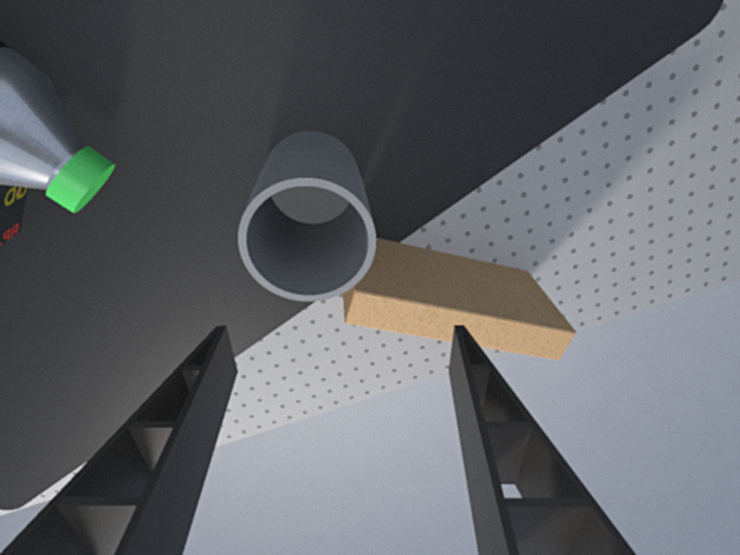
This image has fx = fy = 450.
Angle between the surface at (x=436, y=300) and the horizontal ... 89 deg
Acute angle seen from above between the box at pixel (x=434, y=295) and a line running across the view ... 16 deg
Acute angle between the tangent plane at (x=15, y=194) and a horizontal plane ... 90 deg
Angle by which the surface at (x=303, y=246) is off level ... 89 deg
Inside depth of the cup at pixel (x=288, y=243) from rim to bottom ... 7.6 cm
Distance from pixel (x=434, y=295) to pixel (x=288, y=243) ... 8.0 cm
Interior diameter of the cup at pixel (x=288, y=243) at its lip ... 5.0 cm
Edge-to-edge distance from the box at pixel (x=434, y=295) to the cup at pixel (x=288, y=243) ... 1.1 cm
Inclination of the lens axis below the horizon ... 59 deg
